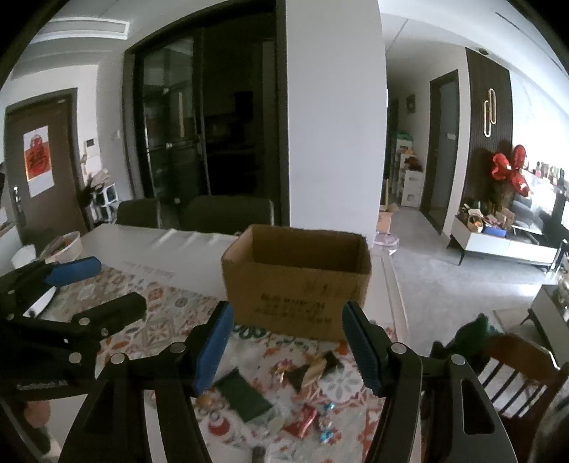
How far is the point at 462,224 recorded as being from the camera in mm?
1651

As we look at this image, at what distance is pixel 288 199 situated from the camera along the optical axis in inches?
56.53

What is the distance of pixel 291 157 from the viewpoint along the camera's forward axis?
1.289m

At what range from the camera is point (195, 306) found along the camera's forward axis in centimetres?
44.7

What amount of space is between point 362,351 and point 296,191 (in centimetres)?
137.7

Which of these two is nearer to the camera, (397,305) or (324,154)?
(397,305)

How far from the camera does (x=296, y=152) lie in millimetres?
1268

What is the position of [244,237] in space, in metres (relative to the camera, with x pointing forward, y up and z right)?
(0.417, 0.015, -0.084)

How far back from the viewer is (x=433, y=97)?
6.868 feet

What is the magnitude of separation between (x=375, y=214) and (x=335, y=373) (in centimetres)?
123.7

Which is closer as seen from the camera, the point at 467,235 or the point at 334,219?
the point at 334,219

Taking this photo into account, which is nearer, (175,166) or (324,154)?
(324,154)

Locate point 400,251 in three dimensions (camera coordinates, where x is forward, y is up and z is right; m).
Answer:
(1.983, -0.062, 1.123)

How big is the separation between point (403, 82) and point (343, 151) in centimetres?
327.3

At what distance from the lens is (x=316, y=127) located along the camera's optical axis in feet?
3.827

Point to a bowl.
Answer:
(69,246)

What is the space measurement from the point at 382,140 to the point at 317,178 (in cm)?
48.2

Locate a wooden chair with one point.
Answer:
(512, 370)

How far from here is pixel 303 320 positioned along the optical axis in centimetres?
35.0
